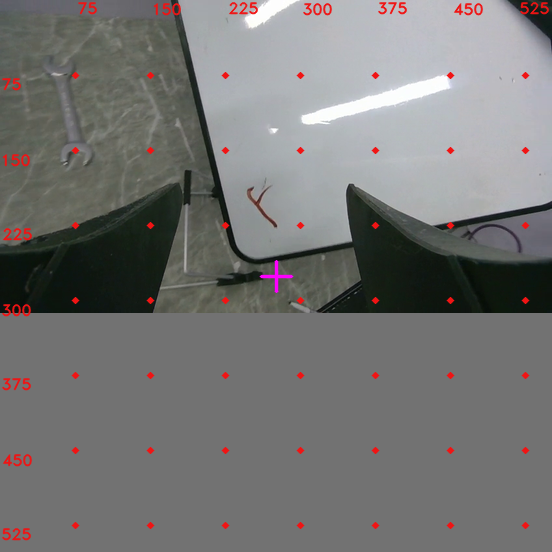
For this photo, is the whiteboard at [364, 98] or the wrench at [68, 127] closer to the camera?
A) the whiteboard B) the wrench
A) the whiteboard
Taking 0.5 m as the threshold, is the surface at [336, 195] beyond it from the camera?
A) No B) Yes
A) No
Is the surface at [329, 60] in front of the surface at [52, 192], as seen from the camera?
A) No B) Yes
B) Yes
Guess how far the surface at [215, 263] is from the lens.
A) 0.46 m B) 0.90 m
A) 0.46 m
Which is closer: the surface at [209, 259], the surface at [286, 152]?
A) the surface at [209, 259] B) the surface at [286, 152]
B) the surface at [286, 152]
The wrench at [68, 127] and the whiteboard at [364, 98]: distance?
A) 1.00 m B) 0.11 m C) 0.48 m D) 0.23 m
C) 0.48 m
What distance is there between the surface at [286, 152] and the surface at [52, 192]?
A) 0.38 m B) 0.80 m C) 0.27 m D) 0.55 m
A) 0.38 m
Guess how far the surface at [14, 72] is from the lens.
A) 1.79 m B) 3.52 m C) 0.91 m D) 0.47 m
D) 0.47 m
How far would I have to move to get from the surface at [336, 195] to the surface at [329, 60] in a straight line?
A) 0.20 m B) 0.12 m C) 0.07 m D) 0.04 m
B) 0.12 m
